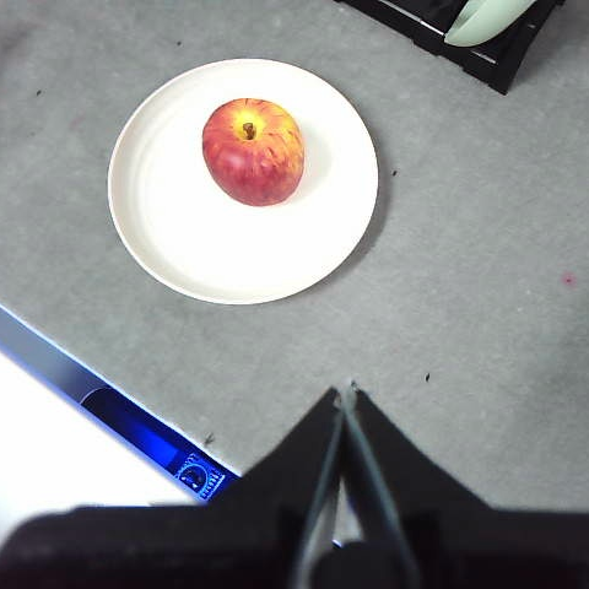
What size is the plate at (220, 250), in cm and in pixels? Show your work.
Real size: about 20.2 cm
Opposite edges: (108, 181), (377, 181)
Apparent size = 377 - 108 = 269 px
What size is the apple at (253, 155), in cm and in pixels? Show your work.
Real size: about 7.2 cm
Opposite edges: (253, 98), (253, 205)
Apparent size = 205 - 98 = 107 px
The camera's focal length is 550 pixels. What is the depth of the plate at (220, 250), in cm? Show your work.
Distance from the camera = focal length * real size / apparent size = 550 * 20.2 / 269 = 41.3 cm
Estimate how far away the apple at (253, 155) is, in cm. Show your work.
Distance from the camera = focal length * real size / apparent size = 550 * 7.2 / 107 = 37.0 cm
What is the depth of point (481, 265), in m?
0.43
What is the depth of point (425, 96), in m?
0.46
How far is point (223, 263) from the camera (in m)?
0.42
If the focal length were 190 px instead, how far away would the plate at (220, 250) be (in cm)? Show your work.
Distance from the camera = focal length * real size / apparent size = 190 * 20.2 / 269 = 14.3 cm
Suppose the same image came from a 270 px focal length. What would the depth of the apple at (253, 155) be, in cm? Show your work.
Distance from the camera = focal length * real size / apparent size = 270 * 7.2 / 107 = 18.2 cm
